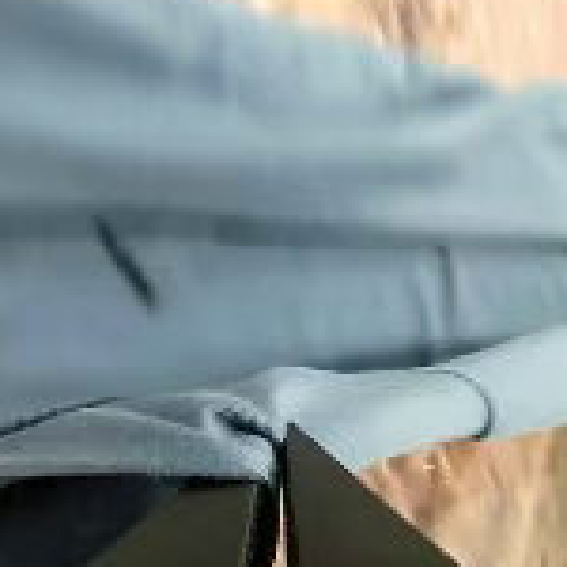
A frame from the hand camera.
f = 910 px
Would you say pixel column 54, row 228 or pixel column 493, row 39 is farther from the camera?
Pixel column 493, row 39

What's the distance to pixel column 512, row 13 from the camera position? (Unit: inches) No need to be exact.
Around 20 in

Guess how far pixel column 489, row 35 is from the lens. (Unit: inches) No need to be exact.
Around 20 in

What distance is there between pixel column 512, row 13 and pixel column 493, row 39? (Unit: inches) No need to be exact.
Around 1 in

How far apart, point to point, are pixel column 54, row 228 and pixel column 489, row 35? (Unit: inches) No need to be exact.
Around 11 in

